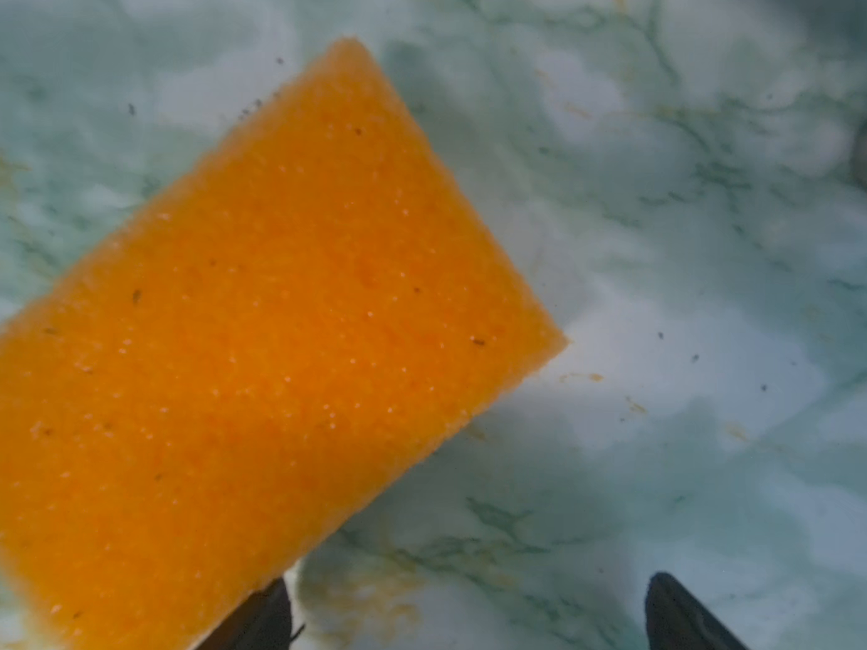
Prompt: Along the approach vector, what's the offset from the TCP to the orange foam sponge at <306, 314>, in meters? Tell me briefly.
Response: The approach depth from the fingertips to the orange foam sponge at <306, 314> is about 0.014m.

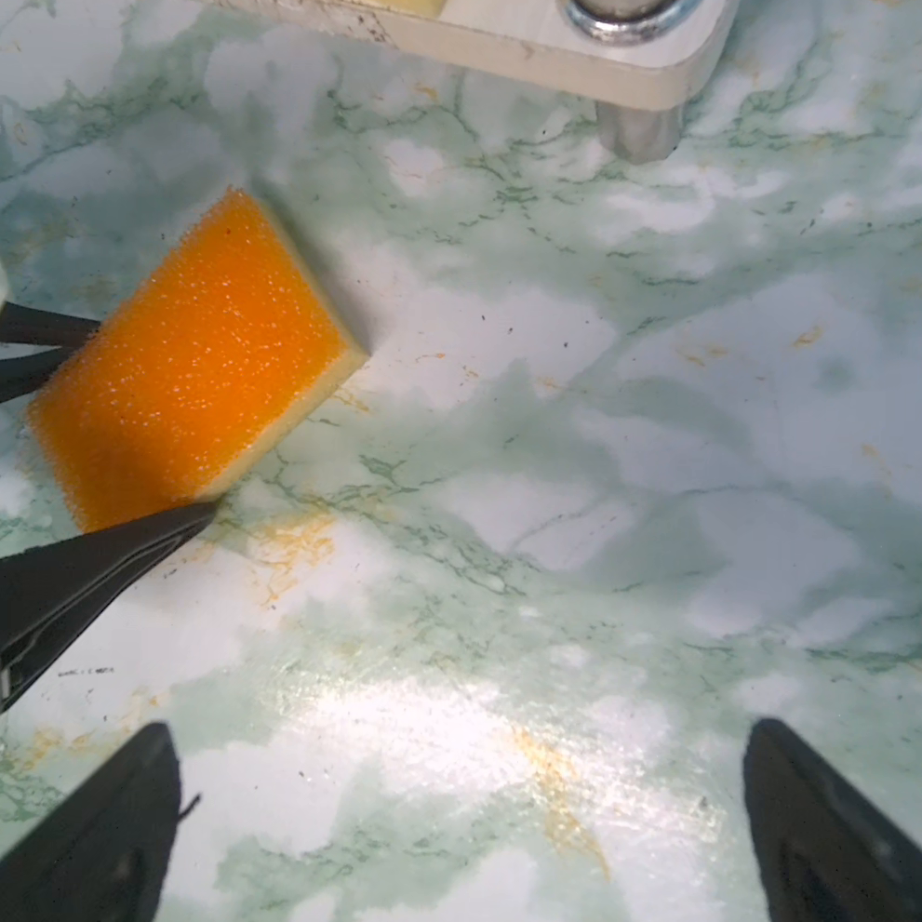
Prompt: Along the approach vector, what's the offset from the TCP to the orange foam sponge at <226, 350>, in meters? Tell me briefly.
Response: The approach depth from the fingertips to the orange foam sponge at <226, 350> is about 0.127m.

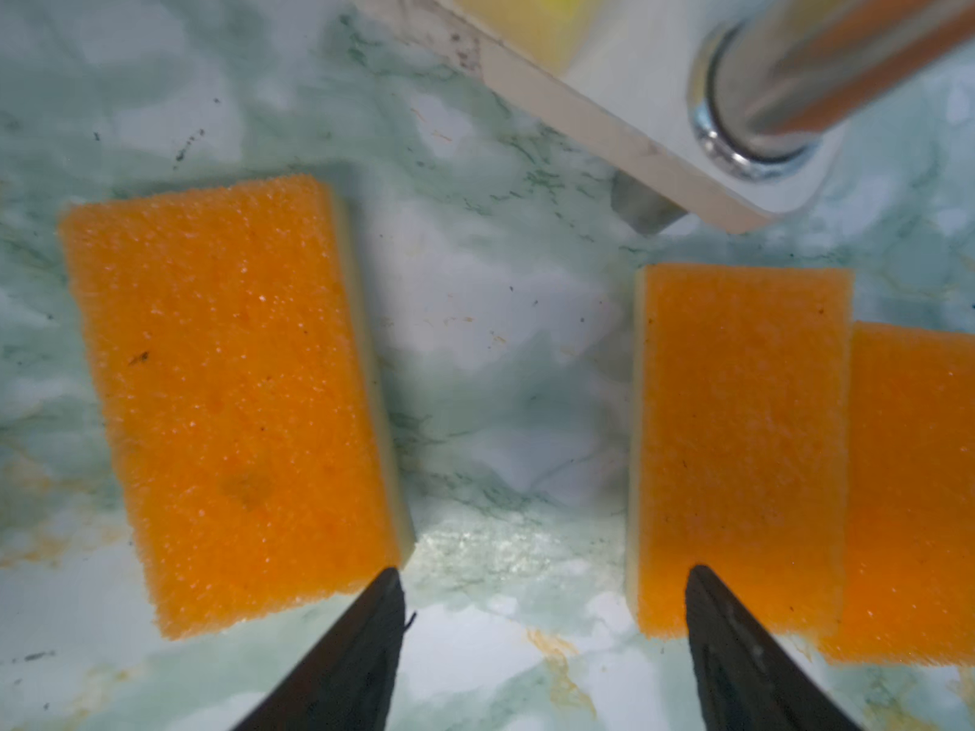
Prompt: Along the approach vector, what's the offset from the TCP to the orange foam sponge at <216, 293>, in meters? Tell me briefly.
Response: The approach depth from the fingertips to the orange foam sponge at <216, 293> is about 0.050m.

